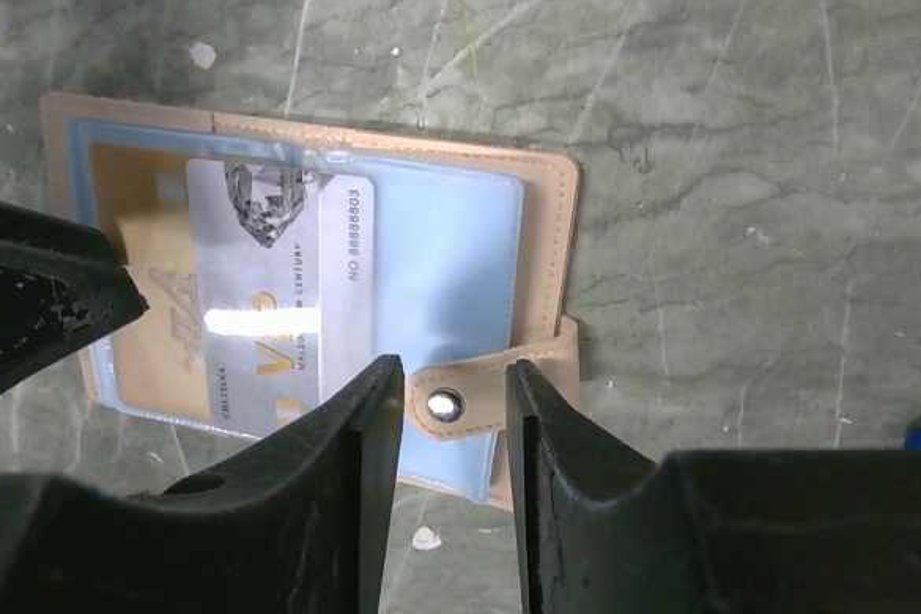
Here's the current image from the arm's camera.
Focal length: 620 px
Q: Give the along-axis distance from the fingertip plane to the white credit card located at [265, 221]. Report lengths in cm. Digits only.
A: 4.3
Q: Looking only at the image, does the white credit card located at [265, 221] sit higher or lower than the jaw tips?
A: Higher
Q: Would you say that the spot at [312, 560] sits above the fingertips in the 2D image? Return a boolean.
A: False
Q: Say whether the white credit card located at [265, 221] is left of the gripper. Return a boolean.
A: True
